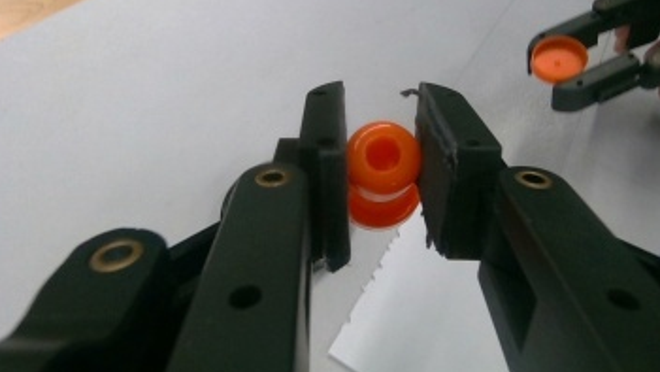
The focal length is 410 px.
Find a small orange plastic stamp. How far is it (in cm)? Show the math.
Location: (383, 153)
Edge pixels: (383, 121), (383, 227)
Apparent span = 227 − 121 = 106 px
Physical span ≈ 2.7 cm
Depth = focal length × physical span / apparent span = 410 × 2.7 / 106 = 10.4 cm
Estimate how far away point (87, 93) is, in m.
0.275
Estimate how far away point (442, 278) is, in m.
0.214
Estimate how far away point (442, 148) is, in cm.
8.5
